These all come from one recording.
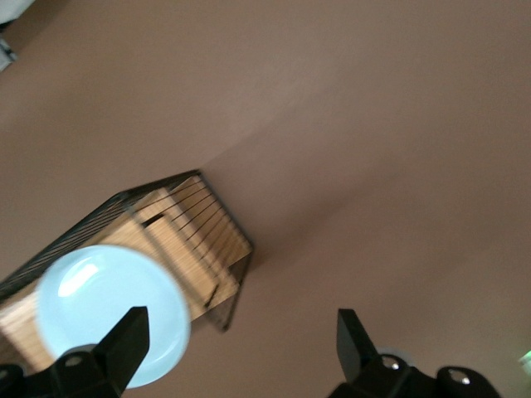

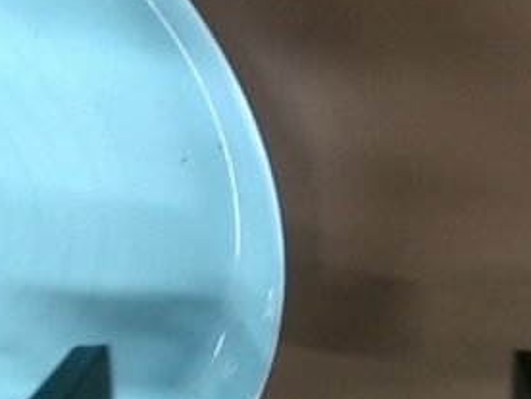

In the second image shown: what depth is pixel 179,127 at 15.6 centimetres
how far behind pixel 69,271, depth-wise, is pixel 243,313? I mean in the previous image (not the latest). 18.4 centimetres
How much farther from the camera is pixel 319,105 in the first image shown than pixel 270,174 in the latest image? 33.0 centimetres
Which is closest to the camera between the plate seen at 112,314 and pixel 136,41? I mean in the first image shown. the plate seen at 112,314
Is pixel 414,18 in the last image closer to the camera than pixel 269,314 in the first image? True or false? true
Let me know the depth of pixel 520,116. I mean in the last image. 14.6 centimetres
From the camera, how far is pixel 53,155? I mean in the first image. 52.8 centimetres
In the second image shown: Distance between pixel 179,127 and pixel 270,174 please 2.1 centimetres
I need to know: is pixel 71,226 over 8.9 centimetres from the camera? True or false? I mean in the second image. true
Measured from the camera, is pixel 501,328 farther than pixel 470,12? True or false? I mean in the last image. true
